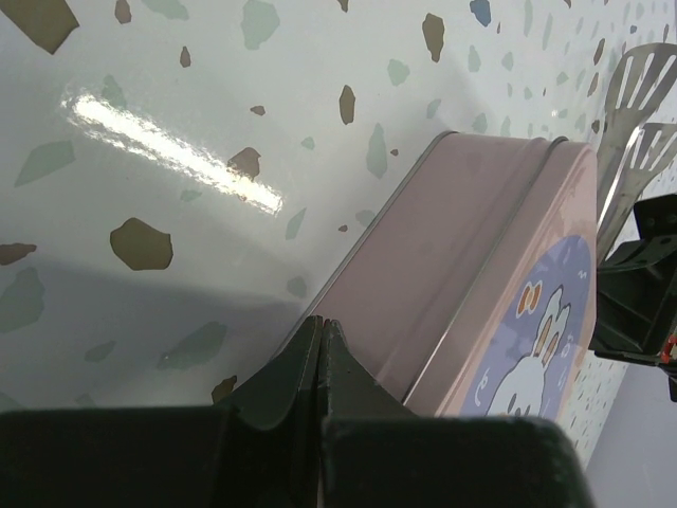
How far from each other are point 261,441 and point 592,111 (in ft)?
1.232

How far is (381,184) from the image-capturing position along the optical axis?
181mm

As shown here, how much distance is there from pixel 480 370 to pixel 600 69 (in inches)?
11.53

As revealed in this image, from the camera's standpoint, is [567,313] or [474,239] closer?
[474,239]

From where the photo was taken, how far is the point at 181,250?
0.419 ft

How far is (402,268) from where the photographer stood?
16.3 cm

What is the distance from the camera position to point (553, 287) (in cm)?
17.7

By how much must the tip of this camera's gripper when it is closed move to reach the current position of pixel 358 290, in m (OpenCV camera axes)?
(0.013, -0.011, 0.018)

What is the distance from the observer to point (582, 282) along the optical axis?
0.212 m

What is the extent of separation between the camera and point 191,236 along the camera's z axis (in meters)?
0.129

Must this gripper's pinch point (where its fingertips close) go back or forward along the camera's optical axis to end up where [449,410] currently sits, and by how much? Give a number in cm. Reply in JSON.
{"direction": "back", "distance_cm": 2.0}

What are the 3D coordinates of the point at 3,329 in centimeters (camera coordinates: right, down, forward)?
(-8.5, 1.8, 10.2)

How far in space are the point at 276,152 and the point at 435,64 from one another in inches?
3.65

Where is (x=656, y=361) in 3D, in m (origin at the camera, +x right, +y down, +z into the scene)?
(0.214, 0.071, 0.280)

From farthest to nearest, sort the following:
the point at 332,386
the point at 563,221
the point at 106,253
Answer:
the point at 563,221 > the point at 106,253 > the point at 332,386

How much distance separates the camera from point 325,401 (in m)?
0.077

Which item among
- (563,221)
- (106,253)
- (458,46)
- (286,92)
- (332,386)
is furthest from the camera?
(458,46)

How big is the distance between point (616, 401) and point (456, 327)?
0.907 m

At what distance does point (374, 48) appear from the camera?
0.519 feet

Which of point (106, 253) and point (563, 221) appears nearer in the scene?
point (106, 253)

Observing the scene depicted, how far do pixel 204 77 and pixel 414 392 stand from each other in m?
0.114

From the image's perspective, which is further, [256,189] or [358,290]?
[358,290]

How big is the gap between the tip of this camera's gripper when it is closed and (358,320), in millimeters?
16

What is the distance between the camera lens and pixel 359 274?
171 millimetres

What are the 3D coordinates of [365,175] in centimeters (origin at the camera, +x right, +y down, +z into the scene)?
(0.8, -3.4, 17.3)

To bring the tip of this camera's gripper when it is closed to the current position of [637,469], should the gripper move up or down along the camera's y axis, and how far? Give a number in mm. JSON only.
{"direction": "down", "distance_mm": 386}

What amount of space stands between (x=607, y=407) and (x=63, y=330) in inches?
36.83
